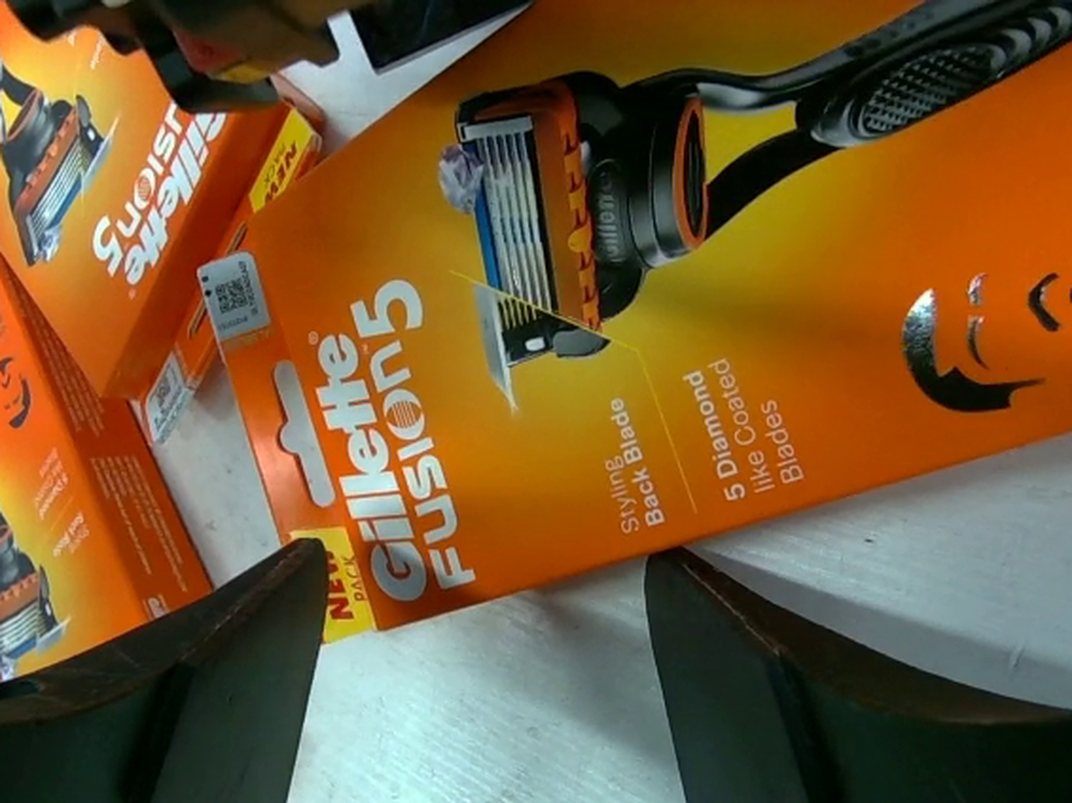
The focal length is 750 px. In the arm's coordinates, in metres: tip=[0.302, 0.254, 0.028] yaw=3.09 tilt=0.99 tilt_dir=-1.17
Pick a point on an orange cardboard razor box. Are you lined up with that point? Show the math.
Orange cardboard razor box: at (59, 538)
Spot straight below the gripper: (483, 543)
Offset right in the image ≈ -0.150 m
Offset up in the image ≈ -0.010 m
Image right, in the arm's axes = (cos(yaw), sin(yaw)) = (cos(3.09), sin(3.09)) = (-0.999, 0.052)
Image up, in the arm's axes = (-sin(yaw), cos(yaw)) = (-0.052, -0.999)
Move = offset right × image right + offset up × image up = -0.150 × (-0.999, 0.052) + (-0.010) × (-0.052, -0.999) = (0.150, 0.002) m
New position = tip + move = (0.302, 0.254) + (0.150, 0.002) = (0.452, 0.256) m
Distance to move = √(0.150² + 0.002²) = 0.150 m
Lined up (within 0.02 m)? 0.150 ≥ 0.02, so no
